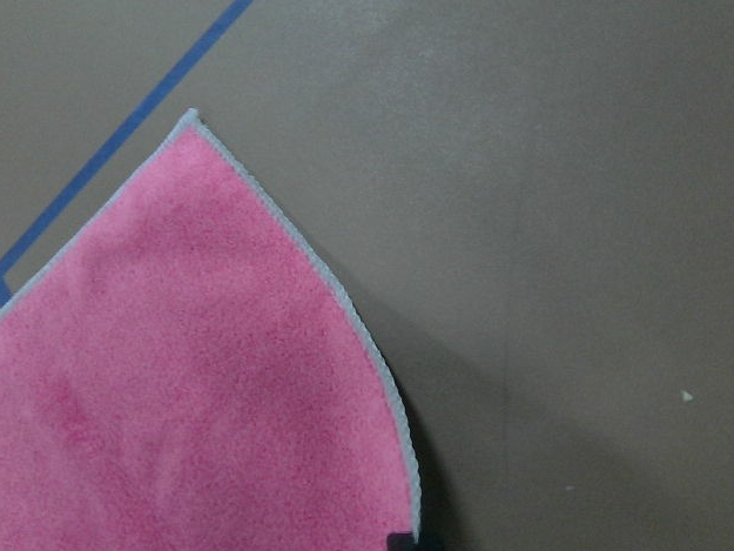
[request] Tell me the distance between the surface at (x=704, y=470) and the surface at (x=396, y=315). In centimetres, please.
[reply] 11.6 centimetres
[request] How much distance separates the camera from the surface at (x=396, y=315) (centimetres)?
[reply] 21.9 centimetres
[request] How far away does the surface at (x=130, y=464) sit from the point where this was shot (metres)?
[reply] 0.244 metres
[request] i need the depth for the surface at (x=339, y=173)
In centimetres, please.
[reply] 24.1 centimetres
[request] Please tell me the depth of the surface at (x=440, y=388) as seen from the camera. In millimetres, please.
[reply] 207 millimetres
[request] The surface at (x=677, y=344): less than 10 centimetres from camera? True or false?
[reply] False
